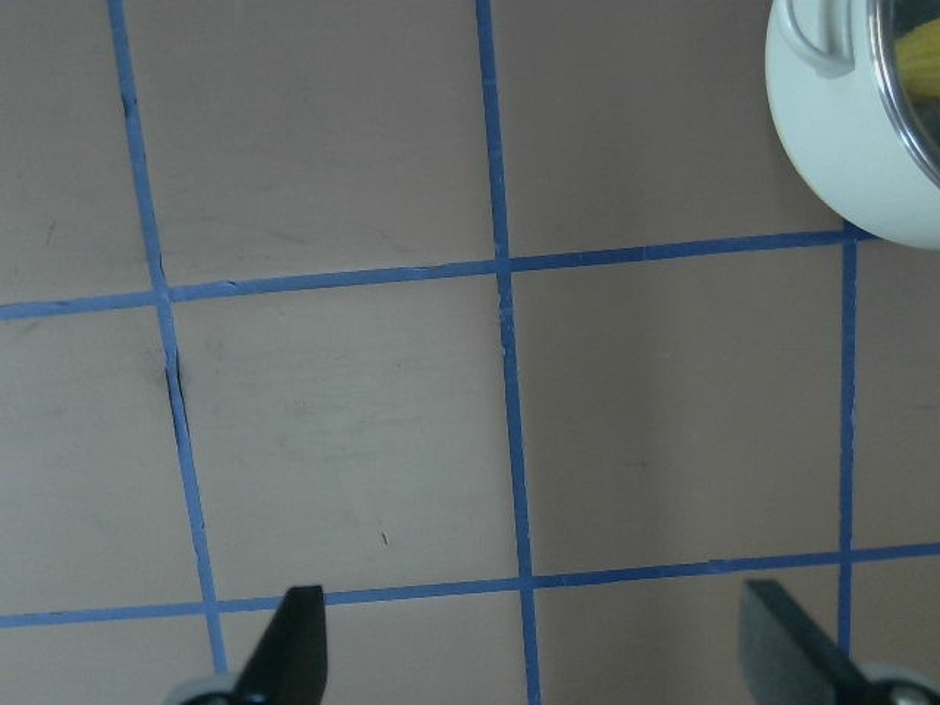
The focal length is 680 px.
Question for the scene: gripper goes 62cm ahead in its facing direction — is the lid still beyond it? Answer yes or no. no
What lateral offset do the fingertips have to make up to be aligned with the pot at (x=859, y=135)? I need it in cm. 19.1cm right
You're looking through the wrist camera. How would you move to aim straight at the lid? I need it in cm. 23.5cm right, 21.5cm up
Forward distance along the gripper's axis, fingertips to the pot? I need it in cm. 21.2cm
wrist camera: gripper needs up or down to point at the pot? up
